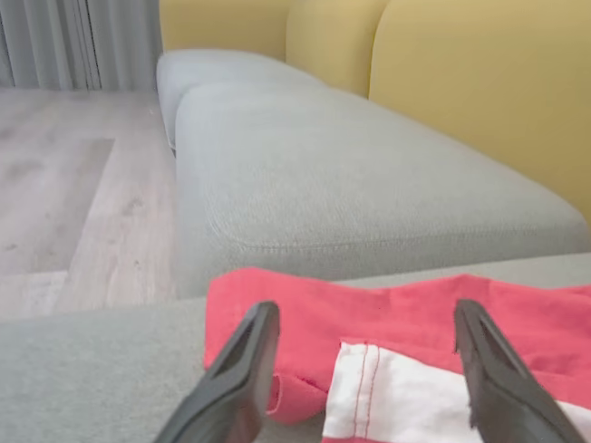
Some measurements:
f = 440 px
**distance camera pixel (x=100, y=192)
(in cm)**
It's roughly 153 centimeters from the lens.

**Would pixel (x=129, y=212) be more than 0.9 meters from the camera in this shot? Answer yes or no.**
yes

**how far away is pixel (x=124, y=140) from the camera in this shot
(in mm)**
2123 millimeters from the camera.

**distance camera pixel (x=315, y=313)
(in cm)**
21 centimeters, roughly.

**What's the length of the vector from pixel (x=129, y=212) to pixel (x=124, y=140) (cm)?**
Close to 84 centimeters.

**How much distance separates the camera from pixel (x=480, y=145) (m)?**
0.93 meters from the camera.

